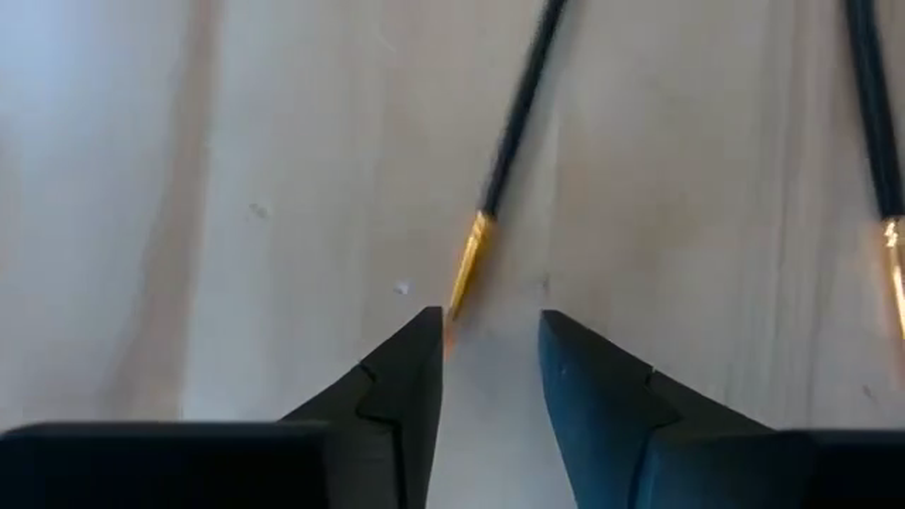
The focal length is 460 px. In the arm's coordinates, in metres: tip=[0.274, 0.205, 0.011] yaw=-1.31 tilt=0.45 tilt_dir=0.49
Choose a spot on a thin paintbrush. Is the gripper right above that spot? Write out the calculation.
Thin paintbrush: at (485, 219)
Where the gripper would land: (497, 338)
Offset right in the picture ~ -0.003 m
Offset up in the picture ~ 0.029 m
Picture right, in the arm's axes = (cos(yaw), sin(yaw)) = (cos(-1.31), sin(-1.31)) = (0.258, -0.966)
Picture up, in the arm's axes = (-sin(yaw), cos(yaw)) = (0.966, 0.258)
Move = offset right * picture right + offset up * picture up = -0.003 * (0.258, -0.966) + 0.029 * (0.966, 0.258) = (0.027, 0.010) m
Target = tip + move = (0.274, 0.205) + (0.027, 0.010) = (0.301, 0.215) m
Distance to move = sqrt(0.027**2 + 0.010**2) = 0.029 m
Lined up (within 0.02 m)? 0.029 >= 0.02, so no
